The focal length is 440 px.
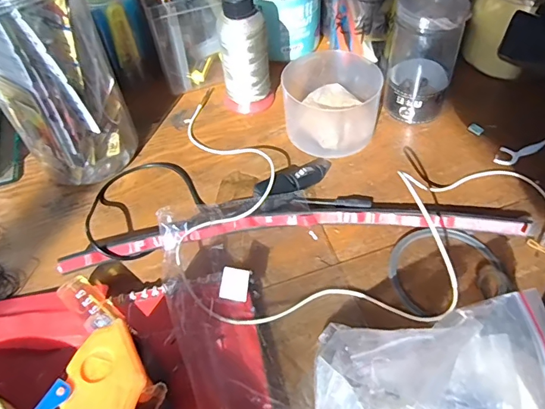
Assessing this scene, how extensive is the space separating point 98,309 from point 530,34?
349 mm

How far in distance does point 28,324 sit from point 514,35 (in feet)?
1.29

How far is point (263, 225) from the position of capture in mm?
381

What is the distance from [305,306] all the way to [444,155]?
0.21 meters

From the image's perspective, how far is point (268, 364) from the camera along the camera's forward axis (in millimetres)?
298

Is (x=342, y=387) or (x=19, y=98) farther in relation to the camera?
(x=19, y=98)

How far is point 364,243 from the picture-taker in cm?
37.5

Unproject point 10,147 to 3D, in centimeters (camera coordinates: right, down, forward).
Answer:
(-26.7, -5.9, 45.9)

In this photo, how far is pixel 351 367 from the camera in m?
0.27

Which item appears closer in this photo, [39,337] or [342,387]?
[342,387]

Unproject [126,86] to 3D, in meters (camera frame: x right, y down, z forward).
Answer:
(-0.171, -0.139, 0.516)

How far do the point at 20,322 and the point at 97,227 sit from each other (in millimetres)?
98

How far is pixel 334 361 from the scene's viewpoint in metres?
0.28

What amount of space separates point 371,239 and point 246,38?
0.22 meters

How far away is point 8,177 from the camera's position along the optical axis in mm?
443

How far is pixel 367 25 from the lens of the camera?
0.44 meters

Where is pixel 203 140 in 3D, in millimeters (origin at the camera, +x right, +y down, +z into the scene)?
(-73, -69, 468)

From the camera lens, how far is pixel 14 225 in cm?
41.4

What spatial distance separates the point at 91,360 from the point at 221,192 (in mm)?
202

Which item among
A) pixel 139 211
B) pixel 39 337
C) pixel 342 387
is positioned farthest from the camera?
pixel 139 211

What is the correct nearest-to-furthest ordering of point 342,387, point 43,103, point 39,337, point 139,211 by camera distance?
1. point 342,387
2. point 39,337
3. point 43,103
4. point 139,211

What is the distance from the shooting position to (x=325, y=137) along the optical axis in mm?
420

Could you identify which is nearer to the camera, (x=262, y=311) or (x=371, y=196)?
(x=262, y=311)
